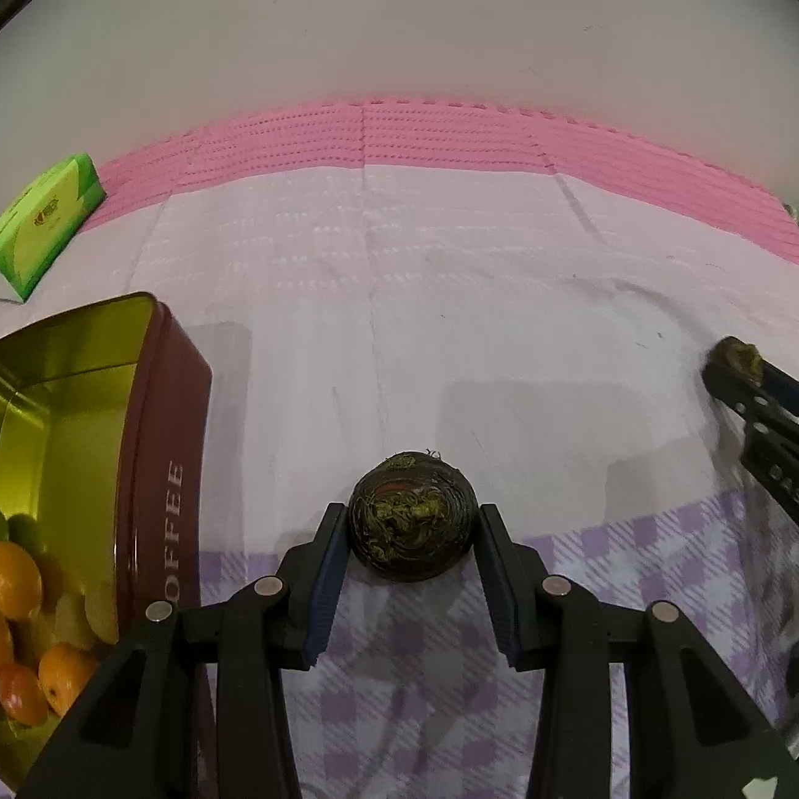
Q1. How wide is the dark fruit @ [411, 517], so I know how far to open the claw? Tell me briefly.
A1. Around 40 mm across.

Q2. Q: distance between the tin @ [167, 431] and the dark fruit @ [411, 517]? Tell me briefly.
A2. Best guess: 90 mm.

